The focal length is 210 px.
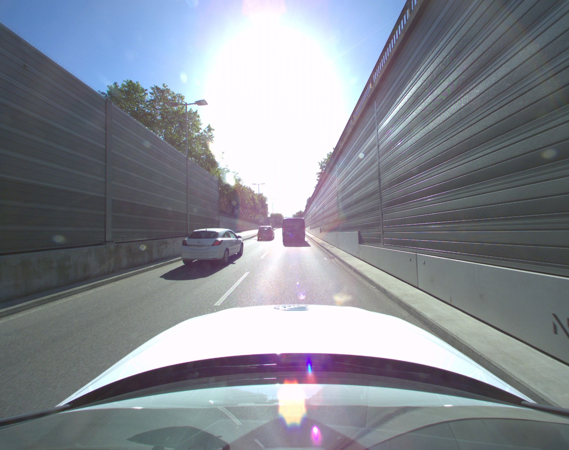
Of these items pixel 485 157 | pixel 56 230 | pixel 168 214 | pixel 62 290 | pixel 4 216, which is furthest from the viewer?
pixel 168 214

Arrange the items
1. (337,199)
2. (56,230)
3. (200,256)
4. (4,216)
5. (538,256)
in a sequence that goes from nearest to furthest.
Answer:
(538,256), (4,216), (56,230), (200,256), (337,199)

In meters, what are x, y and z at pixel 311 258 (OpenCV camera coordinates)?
(1.08, 1.57, 9.81)

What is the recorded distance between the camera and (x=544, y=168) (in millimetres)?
2208

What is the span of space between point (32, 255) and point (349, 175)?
10.1 m

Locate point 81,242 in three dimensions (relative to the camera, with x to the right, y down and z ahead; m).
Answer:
(-5.56, 0.50, 5.71)

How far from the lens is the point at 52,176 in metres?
5.10

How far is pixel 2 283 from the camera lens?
158 inches

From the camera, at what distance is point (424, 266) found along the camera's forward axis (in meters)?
4.26

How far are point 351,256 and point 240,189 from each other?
2310 inches

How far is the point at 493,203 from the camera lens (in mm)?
2781

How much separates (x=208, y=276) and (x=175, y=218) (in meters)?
5.12

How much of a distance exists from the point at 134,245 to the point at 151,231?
4.20 feet

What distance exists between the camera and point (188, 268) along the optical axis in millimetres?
7769

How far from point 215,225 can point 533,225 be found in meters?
15.6

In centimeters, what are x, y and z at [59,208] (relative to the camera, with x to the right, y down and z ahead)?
(-558, -36, 520)

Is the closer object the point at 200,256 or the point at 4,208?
the point at 4,208

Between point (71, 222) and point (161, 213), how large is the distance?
3755mm

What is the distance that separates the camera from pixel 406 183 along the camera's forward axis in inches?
192

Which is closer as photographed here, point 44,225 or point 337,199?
point 44,225

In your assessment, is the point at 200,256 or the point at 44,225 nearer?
the point at 44,225

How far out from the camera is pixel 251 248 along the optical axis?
14.3 meters

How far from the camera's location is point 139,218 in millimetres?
7869
